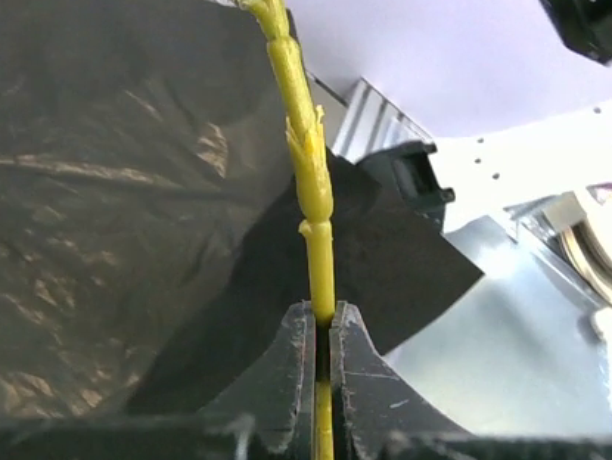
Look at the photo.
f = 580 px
how far past pixel <294, 148> is pixel <441, 36>, depth-wise
A. 59.3 cm B. 36.8 cm
A

Could you estimate how far pixel <413, 372> is from the camera?
A. 103.5 cm B. 56.9 cm
B

Find the distance between pixel <294, 148> and pixel <202, 336>.
A. 35.5 cm B. 8.3 cm C. 17.2 cm D. 4.0 cm
A

How far is pixel <338, 311> away from pixel <413, 372>?
A. 46.3 cm B. 84.2 cm C. 153.4 cm D. 279.3 cm
A

